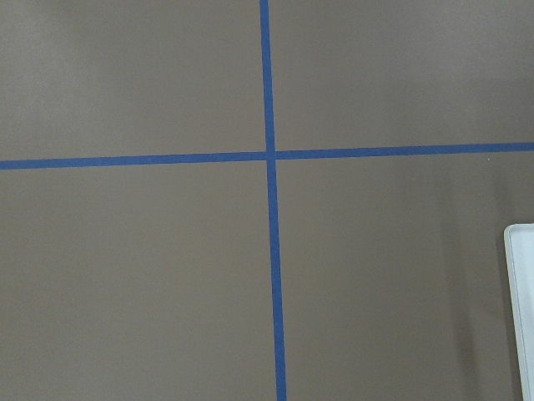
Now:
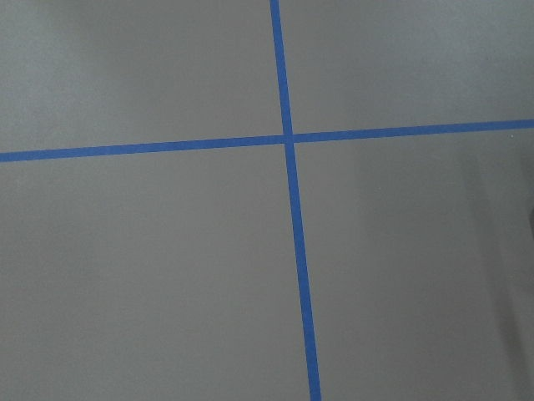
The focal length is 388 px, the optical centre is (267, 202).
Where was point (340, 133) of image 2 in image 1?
[320, 151]
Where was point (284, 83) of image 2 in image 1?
[270, 100]
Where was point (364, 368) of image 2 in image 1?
[327, 374]
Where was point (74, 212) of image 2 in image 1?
[68, 220]
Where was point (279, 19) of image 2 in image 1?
[268, 33]
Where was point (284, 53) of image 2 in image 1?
[272, 69]
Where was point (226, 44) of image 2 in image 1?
[215, 58]
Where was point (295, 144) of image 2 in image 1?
[277, 161]
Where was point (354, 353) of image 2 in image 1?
[319, 361]
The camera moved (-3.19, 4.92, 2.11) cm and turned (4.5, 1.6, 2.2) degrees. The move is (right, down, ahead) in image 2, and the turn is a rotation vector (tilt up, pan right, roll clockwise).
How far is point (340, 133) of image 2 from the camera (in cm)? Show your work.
Match in image 1: (320, 151)
Lens distortion: small
Corrected for the turn = (320, 151) rotated by (-4.5, -1.6, -2.2) degrees = (307, 180)
Disparity in y = 180 - 133 = 47 px
Pixels from centre = 180 - 202 = -22 px
Depth = (focal length * move down - pixels from centre * move ahead) / disparity = (388 * 4.92 - (-22) * 2.11) / 47 = (1908.96 - (-46.42)) / 47 = 1955.38 / 47 = 41.6 cm
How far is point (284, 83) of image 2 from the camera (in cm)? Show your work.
Match in image 1: (270, 100)
Lens distortion: small
Corrected for the turn = (270, 100) rotated by (-4.5, -1.6, -2.2) degrees = (256, 132)
Disparity in y = 132 - 83 = 49 px
Pixels from centre = 132 - 202 = -70 px
Depth = (focal length * move down - pixels from centre * move ahead) / disparity = (388 * 4.92 - (-70) * 2.11) / 49 = (1908.96 - (-147.7)) / 49 = 2056.66 / 49 = 42.0 cm
